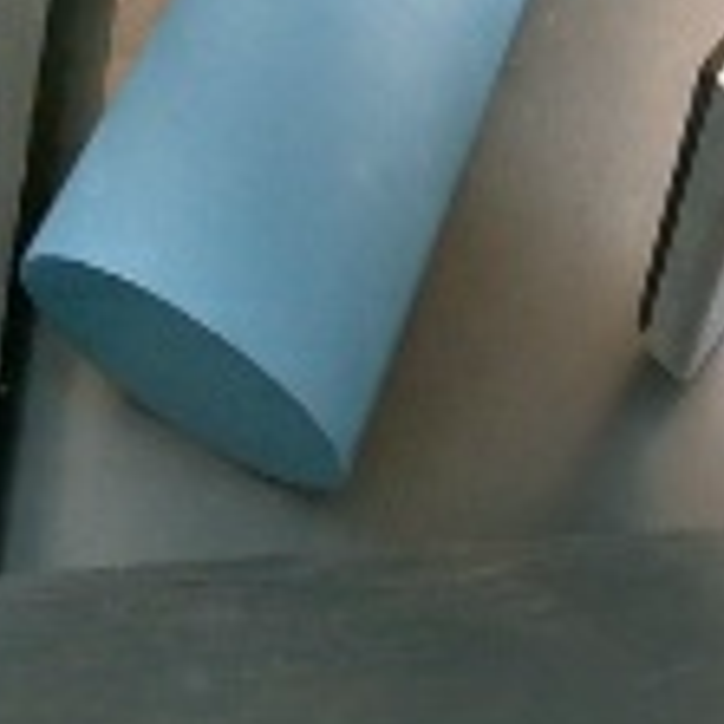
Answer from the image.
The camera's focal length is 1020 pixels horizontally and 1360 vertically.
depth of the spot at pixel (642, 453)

Approximately 128 mm.

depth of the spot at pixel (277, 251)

Approximately 109 mm.

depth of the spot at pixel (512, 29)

Approximately 144 mm.

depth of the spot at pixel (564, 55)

Approximately 151 mm.

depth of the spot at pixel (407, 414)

Approximately 132 mm.

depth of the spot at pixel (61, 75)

Approximately 154 mm.

